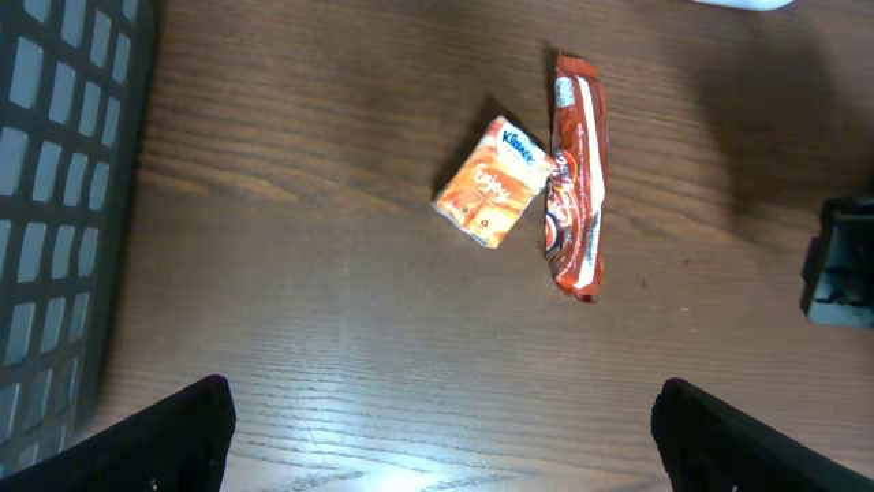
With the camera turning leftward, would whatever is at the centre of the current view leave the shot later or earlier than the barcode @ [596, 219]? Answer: Later.
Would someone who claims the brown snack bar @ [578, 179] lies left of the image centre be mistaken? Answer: Yes.
